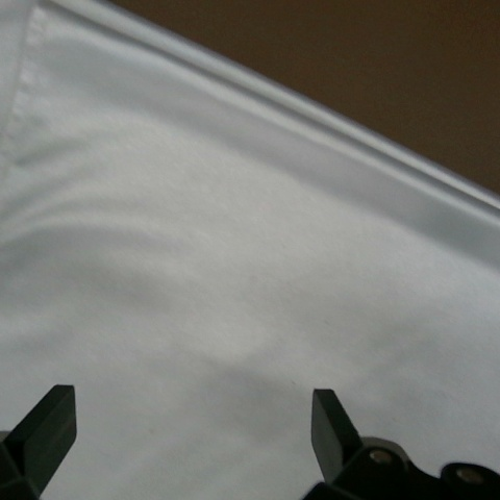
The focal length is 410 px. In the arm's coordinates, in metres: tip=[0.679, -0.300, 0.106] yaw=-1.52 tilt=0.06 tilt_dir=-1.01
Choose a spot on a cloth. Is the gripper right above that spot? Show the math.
Cloth: at (131, 223)
Where the gripper would land: (197, 338)
Error right in the image ≈ -0.040 m
Error up in the image ≈ 0.077 m
Image right, in the arm's axes = (cos(yaw), sin(yaw)) = (cos(-1.52), sin(-1.52)) = (0.051, -0.999)
Image up, in the arm's axes = (-sin(yaw), cos(yaw)) = (0.999, 0.051)
Move = error right * image right + error up * image up = -0.040 * (0.051, -0.999) + 0.077 * (0.999, 0.051) = (0.075, 0.044) m
New position = tip + move = (0.679, -0.300) + (0.075, 0.044) = (0.754, -0.256) m
Distance to move = sqrt(0.075^2 + 0.044^2) = 0.087 m
Lined up (within 0.02 m)? 0.087 >= 0.02, so no
